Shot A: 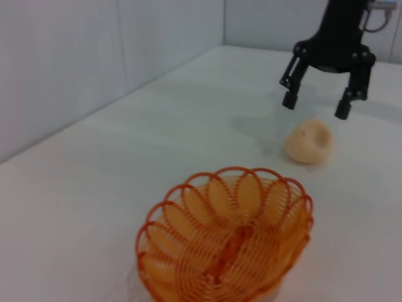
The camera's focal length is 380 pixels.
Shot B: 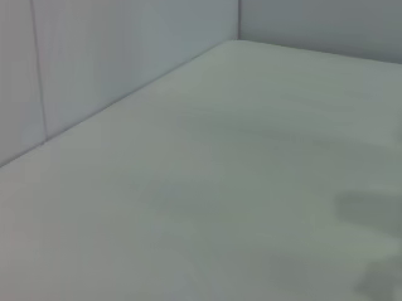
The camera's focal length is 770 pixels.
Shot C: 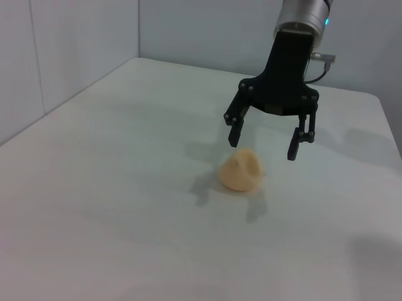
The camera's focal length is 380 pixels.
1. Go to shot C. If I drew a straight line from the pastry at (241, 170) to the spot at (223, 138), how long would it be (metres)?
0.142
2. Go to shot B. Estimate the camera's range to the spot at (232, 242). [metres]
0.536
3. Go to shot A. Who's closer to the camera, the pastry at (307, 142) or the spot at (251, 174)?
spot at (251, 174)
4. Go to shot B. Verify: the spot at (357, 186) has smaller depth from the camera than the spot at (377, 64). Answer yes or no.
yes
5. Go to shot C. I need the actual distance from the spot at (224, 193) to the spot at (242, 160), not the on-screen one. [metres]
0.050
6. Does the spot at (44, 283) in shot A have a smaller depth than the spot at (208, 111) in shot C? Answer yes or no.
yes
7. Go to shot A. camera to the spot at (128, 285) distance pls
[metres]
0.325
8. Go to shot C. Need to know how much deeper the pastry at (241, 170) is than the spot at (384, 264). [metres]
0.075
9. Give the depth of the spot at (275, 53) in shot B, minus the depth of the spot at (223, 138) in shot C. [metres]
0.300
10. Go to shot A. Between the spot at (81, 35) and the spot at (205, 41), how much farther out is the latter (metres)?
0.327
